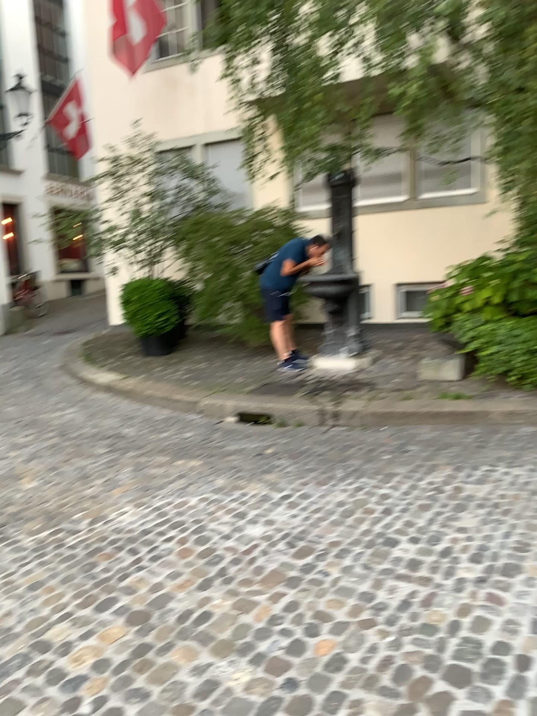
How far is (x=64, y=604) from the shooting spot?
261cm

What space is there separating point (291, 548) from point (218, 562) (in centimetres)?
37

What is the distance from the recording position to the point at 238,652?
2229mm

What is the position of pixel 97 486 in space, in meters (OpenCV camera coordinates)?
(-1.12, 0.85, 3.89)

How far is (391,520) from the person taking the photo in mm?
3189

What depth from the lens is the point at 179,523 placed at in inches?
130

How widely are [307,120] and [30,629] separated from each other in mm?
4060

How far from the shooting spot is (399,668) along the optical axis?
208 centimetres

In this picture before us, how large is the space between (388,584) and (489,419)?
2637 mm

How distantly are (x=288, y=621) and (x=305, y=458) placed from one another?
193cm

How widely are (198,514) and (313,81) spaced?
3158mm

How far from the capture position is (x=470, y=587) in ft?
8.26

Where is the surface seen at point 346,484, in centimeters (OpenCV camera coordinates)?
(48, 80, 374)

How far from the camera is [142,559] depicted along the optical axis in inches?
116

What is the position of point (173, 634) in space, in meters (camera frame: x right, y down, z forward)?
(-0.38, 1.10, 2.35)

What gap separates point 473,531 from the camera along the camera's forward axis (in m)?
3.00

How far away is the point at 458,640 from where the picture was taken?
2197 millimetres
